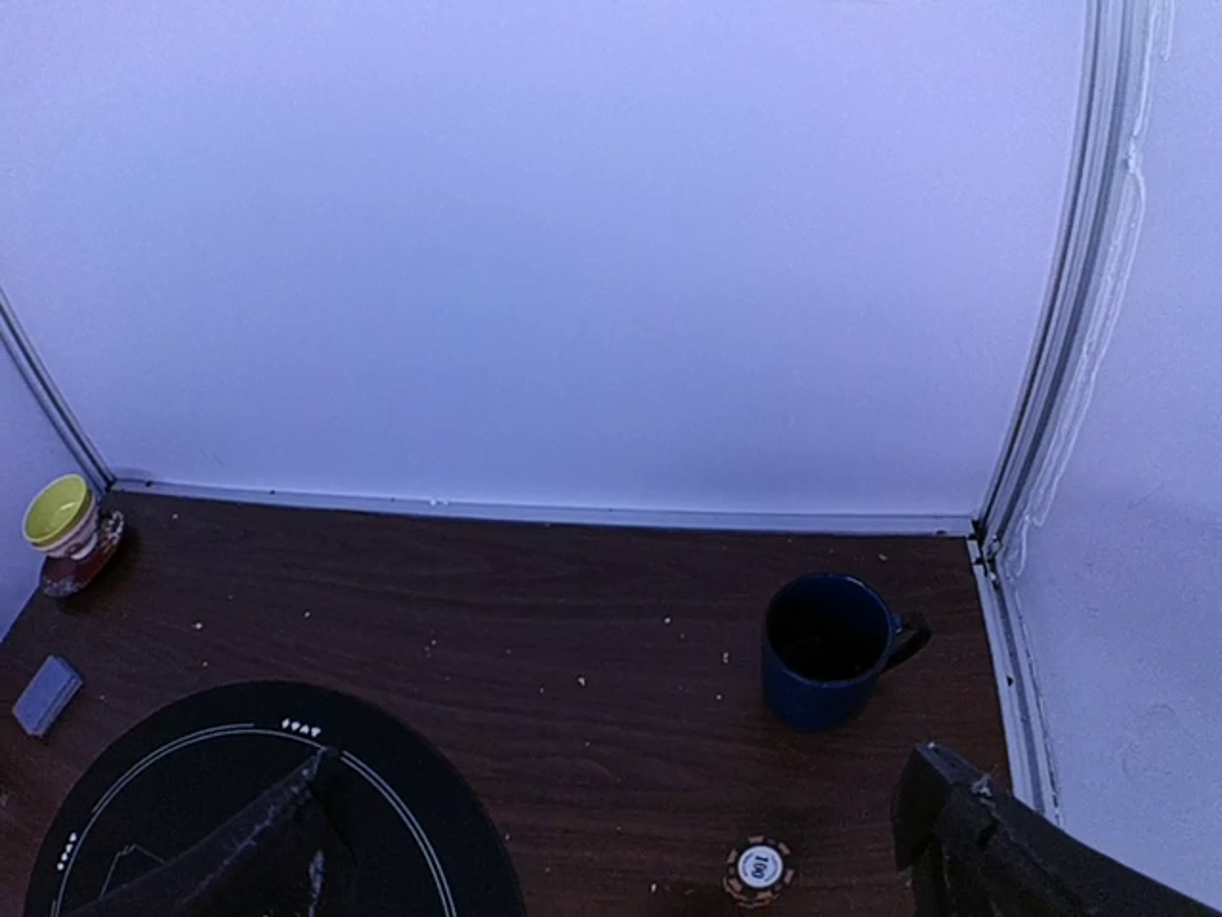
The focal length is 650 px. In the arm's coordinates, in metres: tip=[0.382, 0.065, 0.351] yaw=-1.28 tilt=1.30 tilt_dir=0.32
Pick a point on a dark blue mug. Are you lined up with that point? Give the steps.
Dark blue mug: at (833, 635)
Spot straight below the gripper: below the picture
Error right in the picture ≈ 0.116 m
Error up in the picture ≈ 0.218 m
Picture right, in the arm's axes = (cos(yaw), sin(yaw)) = (cos(-1.28), sin(-1.28)) = (0.287, -0.958)
Picture up, in the arm's axes = (-sin(yaw), cos(yaw)) = (0.958, 0.287)
Move = error right × picture right + error up × picture up = 0.116 × (0.287, -0.958) + 0.218 × (0.958, 0.287) = (0.242, -0.049) m
Goal = tip + move = (0.382, 0.065) + (0.242, -0.049) = (0.624, 0.016) m
Length of the move = √(0.242² + (-0.049)²) = 0.247 m
Lined up (within 0.02 m)? 0.247 ≥ 0.02, so no
